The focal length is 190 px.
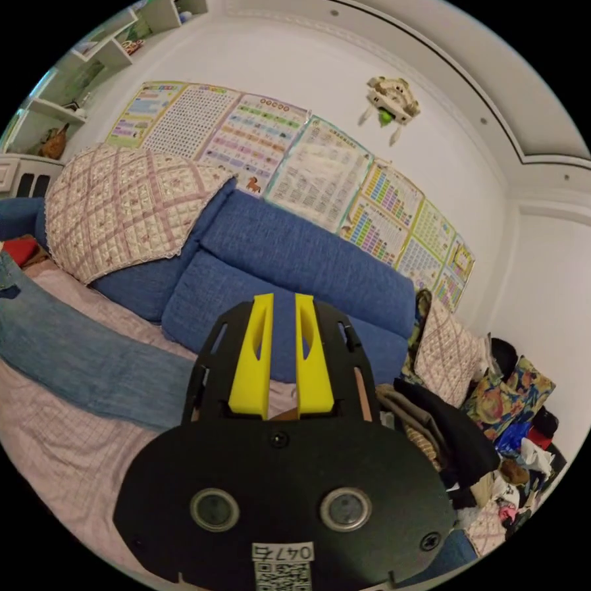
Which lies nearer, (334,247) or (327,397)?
(327,397)

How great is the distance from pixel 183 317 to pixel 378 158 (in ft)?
5.021

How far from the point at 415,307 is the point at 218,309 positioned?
3.673 feet

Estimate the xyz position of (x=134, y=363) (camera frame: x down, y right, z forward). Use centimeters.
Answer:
(20.7, -49.8, 41.8)

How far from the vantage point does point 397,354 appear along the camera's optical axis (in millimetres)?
860

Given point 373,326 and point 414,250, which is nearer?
point 373,326

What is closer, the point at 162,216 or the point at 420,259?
the point at 162,216

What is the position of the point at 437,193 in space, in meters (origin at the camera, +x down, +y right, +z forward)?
(-0.886, 1.226, 1.171)

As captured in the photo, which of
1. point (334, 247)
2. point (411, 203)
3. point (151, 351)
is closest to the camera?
point (151, 351)

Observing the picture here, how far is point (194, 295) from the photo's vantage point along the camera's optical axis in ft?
1.942

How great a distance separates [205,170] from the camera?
0.642 m

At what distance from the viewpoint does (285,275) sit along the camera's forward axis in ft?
2.314

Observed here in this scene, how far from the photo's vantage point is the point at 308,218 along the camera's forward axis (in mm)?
1088

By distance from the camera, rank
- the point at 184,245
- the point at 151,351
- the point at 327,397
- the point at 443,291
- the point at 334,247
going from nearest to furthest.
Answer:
the point at 327,397, the point at 151,351, the point at 184,245, the point at 334,247, the point at 443,291

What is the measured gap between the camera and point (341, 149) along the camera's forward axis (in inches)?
39.79

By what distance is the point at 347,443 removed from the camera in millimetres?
43

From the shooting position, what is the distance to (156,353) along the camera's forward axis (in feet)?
1.674

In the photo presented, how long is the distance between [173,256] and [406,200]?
5.046 ft

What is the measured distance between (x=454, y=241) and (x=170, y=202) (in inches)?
84.39

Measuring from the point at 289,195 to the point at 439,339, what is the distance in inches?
52.50

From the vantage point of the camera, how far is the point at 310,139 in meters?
0.966

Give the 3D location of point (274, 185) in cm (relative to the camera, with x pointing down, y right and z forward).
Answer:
(-68.1, -12.7, 102.8)

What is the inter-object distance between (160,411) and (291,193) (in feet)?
4.000
